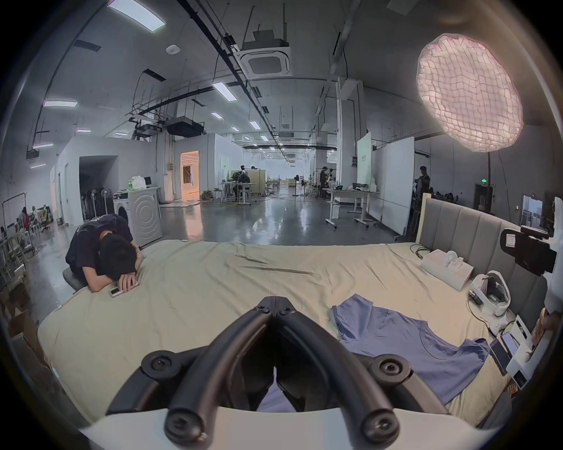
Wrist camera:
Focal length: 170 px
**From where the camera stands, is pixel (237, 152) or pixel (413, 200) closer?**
pixel (413, 200)

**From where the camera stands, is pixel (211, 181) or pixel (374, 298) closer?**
pixel (374, 298)

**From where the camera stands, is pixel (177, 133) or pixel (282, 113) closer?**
pixel (177, 133)

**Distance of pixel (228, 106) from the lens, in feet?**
18.7 feet

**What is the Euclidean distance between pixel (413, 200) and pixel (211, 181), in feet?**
23.2 feet

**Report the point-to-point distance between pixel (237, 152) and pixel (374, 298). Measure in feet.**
26.1 feet

